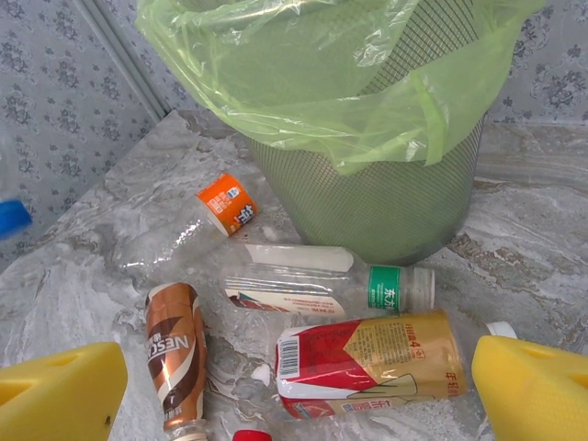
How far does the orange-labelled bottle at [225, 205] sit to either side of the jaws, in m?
left: 0.085 m
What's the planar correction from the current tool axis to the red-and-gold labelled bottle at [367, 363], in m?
right: 0.053 m, down: 0.134 m
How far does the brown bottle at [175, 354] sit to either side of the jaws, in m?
left: 0.111 m
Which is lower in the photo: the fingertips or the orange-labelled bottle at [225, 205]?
the fingertips
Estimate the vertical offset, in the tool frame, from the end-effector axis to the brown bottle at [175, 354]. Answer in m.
down: 0.180 m
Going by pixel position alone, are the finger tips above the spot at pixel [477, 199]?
no
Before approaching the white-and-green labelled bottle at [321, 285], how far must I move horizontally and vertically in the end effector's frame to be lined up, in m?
right: 0.023 m, down: 0.121 m
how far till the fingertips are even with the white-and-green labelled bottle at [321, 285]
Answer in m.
0.202 m
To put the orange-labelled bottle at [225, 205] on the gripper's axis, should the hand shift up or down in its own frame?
down
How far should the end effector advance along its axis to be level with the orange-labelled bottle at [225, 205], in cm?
33.9 cm
